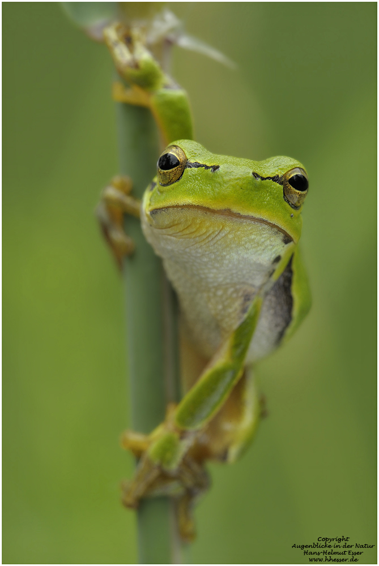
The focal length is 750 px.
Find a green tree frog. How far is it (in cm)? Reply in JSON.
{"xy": [210, 278], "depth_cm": 7.7}
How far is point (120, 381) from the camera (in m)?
0.10
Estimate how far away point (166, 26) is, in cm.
7.8
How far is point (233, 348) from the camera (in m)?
0.08
